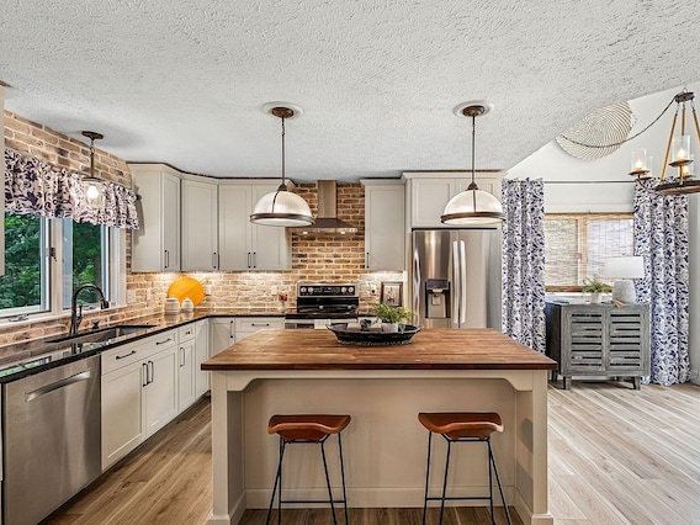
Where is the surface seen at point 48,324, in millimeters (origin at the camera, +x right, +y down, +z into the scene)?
(-2250, 466, 3238)

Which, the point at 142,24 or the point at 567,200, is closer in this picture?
the point at 142,24

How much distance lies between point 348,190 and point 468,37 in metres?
3.51

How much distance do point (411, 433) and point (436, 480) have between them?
32cm

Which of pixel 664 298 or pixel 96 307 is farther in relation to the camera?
pixel 664 298

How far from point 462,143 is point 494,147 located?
0.33m

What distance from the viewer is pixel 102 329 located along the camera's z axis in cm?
364

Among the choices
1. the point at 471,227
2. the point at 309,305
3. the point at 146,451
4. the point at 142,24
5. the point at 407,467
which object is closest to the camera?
the point at 142,24

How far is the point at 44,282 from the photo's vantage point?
10.8 ft

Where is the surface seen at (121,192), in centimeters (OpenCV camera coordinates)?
(-212, -65, 400)

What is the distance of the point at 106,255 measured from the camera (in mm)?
4151

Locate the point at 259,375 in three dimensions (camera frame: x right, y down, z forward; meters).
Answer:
(-0.47, 0.59, 2.22)

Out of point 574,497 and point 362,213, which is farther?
point 362,213

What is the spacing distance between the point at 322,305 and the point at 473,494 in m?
3.09

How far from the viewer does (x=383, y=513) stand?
8.03 ft

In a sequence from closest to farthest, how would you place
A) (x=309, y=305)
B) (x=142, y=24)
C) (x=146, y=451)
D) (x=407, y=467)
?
(x=142, y=24), (x=407, y=467), (x=146, y=451), (x=309, y=305)

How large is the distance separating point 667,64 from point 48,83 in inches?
135

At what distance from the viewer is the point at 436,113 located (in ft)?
9.50

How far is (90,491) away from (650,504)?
11.4 feet

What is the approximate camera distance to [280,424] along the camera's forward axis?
6.95 ft

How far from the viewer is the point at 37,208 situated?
3003 millimetres

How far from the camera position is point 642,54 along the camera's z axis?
6.71 feet

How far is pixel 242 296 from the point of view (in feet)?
17.6
